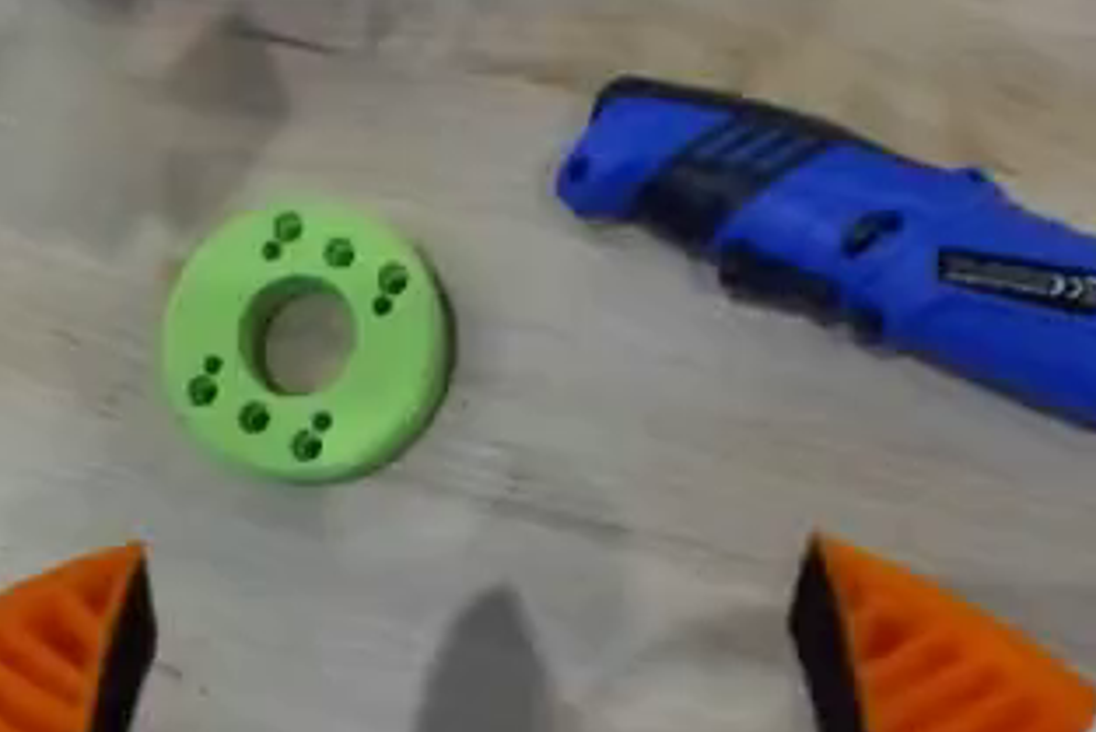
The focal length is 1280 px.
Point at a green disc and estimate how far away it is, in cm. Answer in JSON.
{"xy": [288, 250], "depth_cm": 39.8}
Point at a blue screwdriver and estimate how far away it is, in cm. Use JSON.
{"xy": [873, 239], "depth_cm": 35.1}
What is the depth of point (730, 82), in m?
0.402
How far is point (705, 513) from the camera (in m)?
0.390
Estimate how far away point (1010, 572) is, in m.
0.373
